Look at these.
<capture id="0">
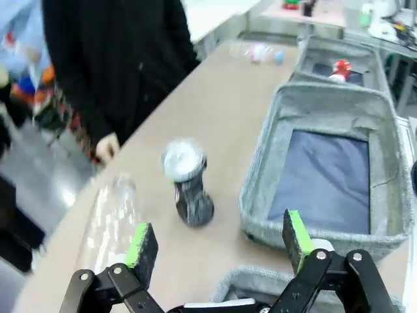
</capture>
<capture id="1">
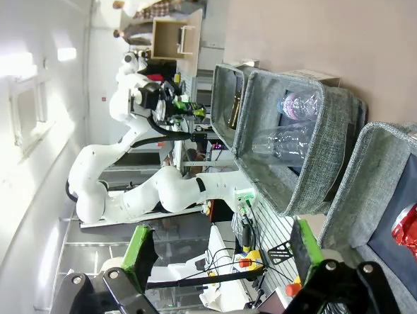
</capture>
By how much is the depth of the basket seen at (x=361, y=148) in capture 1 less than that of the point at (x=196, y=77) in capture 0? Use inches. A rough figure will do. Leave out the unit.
15

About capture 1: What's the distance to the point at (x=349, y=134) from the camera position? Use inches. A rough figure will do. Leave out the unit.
13

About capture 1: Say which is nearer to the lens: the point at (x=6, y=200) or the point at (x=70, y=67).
point at (x=6, y=200)

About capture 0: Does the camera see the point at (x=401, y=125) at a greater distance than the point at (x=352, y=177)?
Yes

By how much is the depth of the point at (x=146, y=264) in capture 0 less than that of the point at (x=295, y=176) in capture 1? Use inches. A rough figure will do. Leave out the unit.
16

